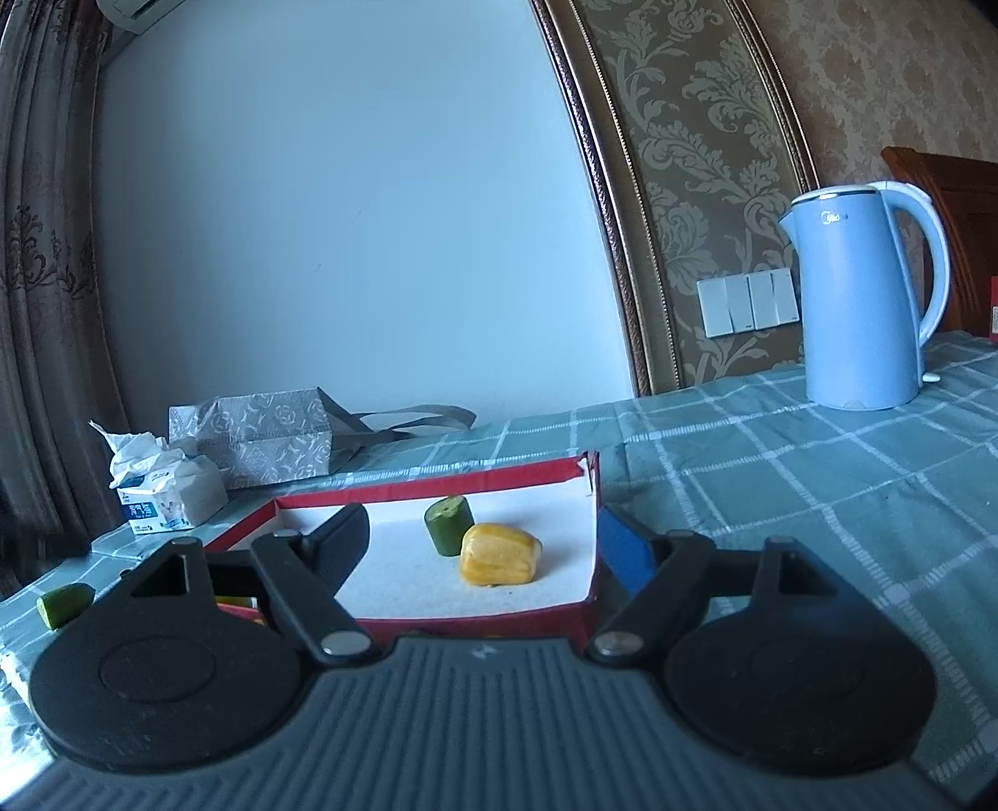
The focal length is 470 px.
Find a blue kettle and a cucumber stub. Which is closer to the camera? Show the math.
Blue kettle: at (867, 333), depth ≈ 34.3 cm
Cucumber stub: at (448, 519), depth ≈ 31.2 cm
Compare the depths: 31.2 < 34.3
Closer to the camera: cucumber stub
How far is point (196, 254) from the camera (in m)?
0.882
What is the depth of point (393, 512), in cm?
40.0
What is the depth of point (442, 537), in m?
0.315
